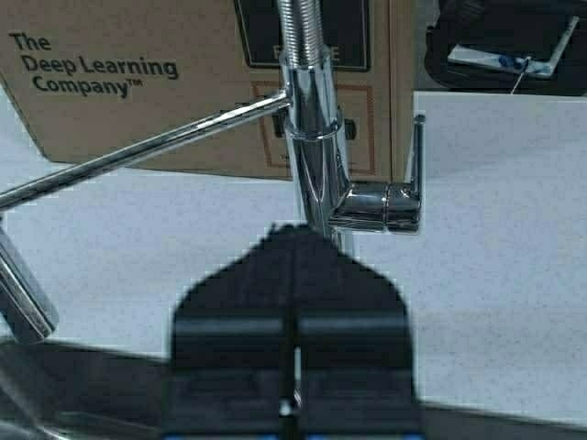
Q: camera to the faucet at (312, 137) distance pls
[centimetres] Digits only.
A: 43
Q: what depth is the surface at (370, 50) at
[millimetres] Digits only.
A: 635
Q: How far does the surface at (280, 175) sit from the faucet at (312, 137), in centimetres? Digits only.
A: 36
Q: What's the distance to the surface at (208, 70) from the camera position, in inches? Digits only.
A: 28
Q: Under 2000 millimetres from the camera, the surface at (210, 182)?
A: yes
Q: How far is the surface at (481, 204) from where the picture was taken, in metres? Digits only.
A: 0.72
